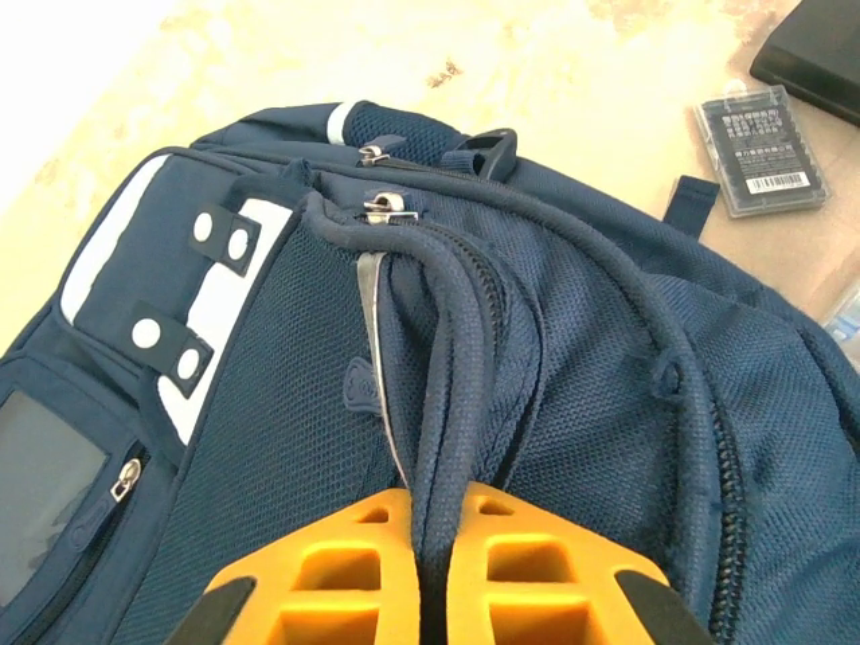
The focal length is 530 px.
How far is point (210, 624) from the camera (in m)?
0.055
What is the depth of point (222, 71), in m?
0.424
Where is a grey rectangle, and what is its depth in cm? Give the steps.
Location: (763, 148)
Opposite edges: (715, 170), (801, 141)
Size in pixels = √((801 − 715)² + (170 − 141)²) = 91 px
Real size ≈ 5.7 cm
Distance = focal length × real size / size in pixels = 530 × 5.7 / 91 = 33.2 cm
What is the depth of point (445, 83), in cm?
38.9
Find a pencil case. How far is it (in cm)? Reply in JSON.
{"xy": [813, 54], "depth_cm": 33.2}
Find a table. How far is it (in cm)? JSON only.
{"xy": [538, 67], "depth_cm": 38.4}
